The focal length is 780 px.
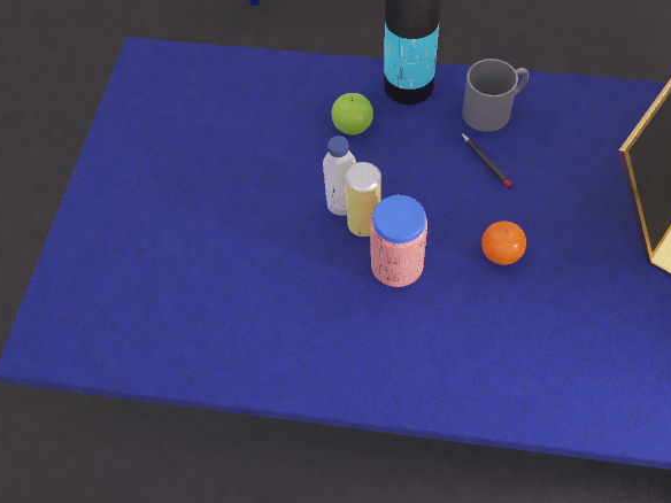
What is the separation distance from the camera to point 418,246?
1.098 meters

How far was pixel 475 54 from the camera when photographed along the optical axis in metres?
2.288

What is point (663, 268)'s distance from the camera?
1.170 m

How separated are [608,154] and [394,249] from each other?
0.458m

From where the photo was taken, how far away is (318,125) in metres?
1.356

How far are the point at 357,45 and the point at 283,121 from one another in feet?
3.446

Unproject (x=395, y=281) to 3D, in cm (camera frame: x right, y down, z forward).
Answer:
(9.1, 4.6, 116.7)

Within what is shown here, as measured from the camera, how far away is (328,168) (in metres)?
1.168

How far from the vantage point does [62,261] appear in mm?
1239

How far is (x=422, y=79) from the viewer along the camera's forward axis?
1.322m

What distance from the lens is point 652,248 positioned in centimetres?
116.8

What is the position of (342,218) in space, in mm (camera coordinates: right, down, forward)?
(12, -53, 1255)

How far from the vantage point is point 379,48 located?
231.7 centimetres

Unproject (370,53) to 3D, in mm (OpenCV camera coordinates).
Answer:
(104, -587, 2309)
